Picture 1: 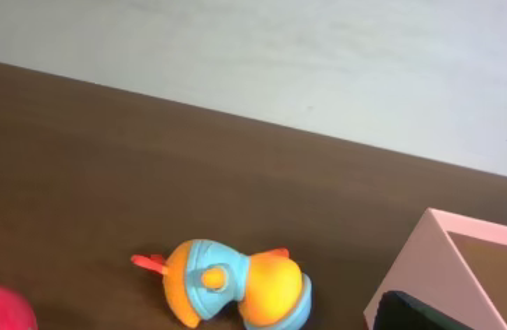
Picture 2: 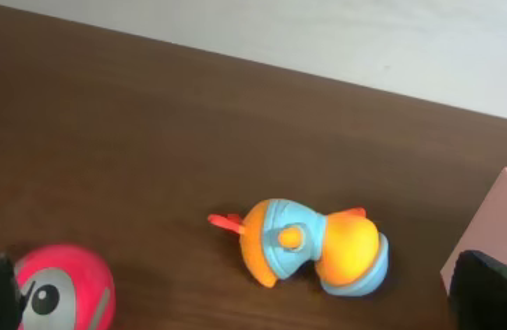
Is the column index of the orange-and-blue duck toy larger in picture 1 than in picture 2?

no

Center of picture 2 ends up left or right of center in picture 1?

left

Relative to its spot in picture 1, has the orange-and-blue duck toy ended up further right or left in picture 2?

right

